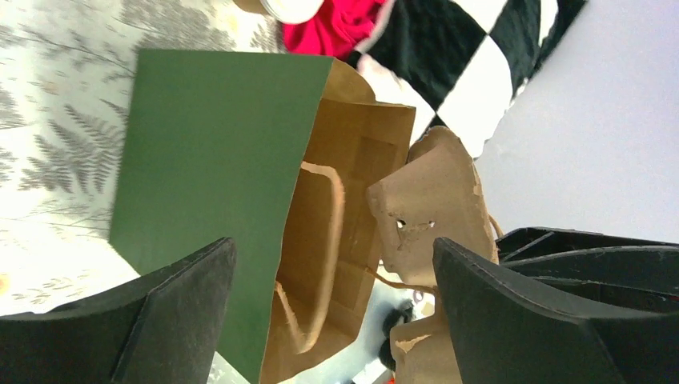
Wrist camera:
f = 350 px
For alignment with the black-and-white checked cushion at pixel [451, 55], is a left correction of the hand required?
No.
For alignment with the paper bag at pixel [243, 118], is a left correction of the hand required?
Yes.
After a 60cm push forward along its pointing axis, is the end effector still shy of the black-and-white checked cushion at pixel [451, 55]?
No.
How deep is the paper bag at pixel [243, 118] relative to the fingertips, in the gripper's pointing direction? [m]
About 0.11m.
